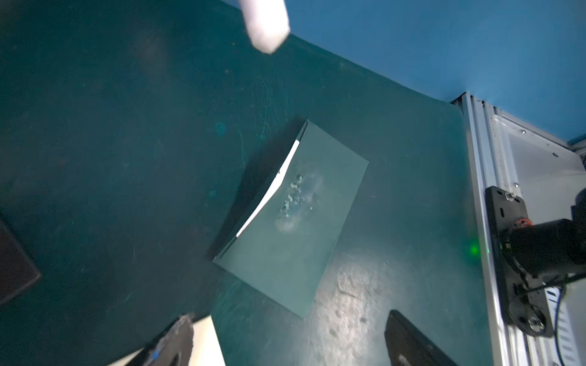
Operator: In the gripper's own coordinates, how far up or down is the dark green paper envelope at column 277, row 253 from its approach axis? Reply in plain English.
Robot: Shift 7 cm down.
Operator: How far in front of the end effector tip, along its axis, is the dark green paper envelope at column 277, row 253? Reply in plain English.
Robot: Around 11 cm forward.
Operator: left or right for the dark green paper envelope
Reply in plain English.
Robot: left
